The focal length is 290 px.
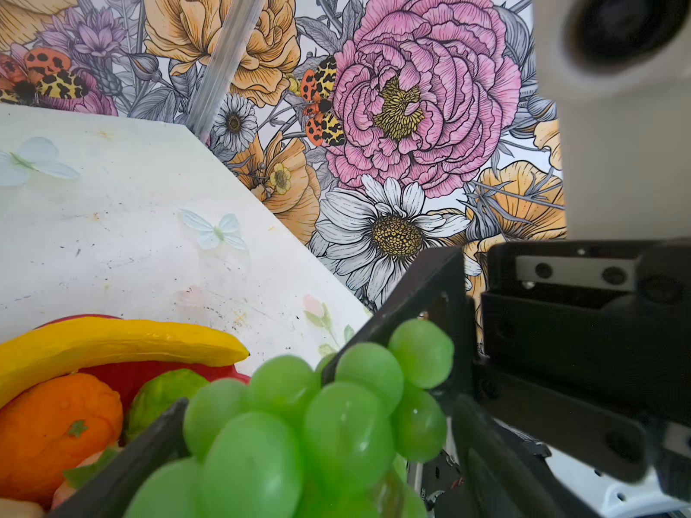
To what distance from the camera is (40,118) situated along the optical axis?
0.376 m

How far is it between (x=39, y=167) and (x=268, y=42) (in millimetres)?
461

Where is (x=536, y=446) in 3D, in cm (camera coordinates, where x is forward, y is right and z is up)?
(31.3, 19.0, -17.6)

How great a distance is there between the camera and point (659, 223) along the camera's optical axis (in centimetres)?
9.5

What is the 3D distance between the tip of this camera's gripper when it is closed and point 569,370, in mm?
89

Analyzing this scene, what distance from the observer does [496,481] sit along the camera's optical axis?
0.080m

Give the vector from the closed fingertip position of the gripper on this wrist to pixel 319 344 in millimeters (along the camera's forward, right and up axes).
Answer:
(347, -33, -72)

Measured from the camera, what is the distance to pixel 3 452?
0.148 metres

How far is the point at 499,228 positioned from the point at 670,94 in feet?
1.672

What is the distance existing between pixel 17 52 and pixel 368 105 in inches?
20.75

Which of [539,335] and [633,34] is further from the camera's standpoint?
[539,335]

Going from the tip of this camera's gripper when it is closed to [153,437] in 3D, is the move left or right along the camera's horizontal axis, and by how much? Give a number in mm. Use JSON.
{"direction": "left", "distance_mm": 42}

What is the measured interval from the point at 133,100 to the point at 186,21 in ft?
0.565

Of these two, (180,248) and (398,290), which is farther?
(180,248)

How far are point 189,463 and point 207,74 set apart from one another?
0.746 metres

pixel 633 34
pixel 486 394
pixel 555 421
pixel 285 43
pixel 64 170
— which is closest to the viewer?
pixel 633 34

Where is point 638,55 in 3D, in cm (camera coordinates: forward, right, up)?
(7.4, 7.0, 4.6)

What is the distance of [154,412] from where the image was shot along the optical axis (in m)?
0.197

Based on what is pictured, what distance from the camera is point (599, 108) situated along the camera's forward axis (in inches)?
3.48

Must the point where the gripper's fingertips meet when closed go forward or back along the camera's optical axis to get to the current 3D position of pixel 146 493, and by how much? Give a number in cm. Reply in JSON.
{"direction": "back", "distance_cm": 3.5}

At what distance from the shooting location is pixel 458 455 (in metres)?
0.099

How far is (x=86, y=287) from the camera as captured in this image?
279 millimetres

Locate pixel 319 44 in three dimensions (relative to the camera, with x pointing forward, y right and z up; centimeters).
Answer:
(55.4, -5.3, 39.3)

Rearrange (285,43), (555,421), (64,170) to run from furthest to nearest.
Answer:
(285,43), (64,170), (555,421)

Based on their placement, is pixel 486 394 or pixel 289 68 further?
pixel 289 68

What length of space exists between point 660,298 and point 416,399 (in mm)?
71

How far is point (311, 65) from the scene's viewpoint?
57.0 cm
